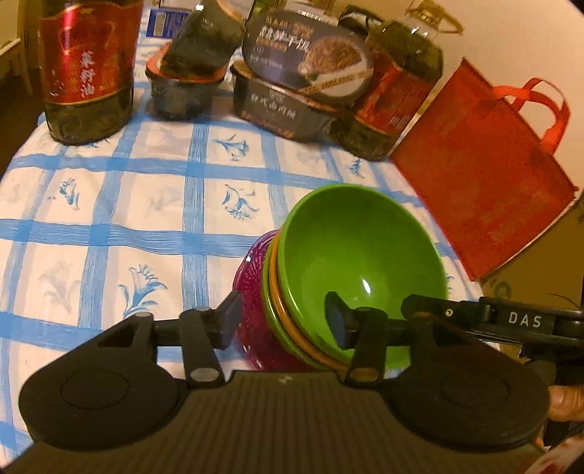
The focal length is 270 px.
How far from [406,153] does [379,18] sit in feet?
4.10

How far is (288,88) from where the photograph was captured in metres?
0.39

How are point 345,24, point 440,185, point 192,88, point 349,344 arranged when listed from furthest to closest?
point 345,24
point 440,185
point 192,88
point 349,344

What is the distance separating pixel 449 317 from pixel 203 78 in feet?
1.35

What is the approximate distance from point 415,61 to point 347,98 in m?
0.14

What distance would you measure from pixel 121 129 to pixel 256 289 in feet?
1.07

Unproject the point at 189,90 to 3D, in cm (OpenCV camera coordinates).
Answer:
(-14.2, -20.9, 34.8)

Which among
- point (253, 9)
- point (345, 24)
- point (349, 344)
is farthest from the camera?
point (345, 24)

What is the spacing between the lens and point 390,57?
1.183 feet

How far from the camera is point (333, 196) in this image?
0.22 m

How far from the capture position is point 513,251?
35.6 cm

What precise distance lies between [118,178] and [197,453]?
345mm

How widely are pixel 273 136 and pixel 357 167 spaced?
166 millimetres

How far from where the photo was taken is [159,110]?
37.8 centimetres

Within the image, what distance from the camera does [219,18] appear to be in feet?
0.90

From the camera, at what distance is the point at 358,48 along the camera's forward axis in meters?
0.35

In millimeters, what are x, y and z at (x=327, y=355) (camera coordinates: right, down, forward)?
(27, 80, 161)

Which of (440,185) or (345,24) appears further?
(345,24)

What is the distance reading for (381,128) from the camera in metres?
0.46

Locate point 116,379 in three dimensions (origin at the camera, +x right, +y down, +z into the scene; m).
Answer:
(-0.042, 0.037, 0.051)

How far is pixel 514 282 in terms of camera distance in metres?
0.37

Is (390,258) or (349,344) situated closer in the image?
(349,344)

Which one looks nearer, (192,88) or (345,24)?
(192,88)
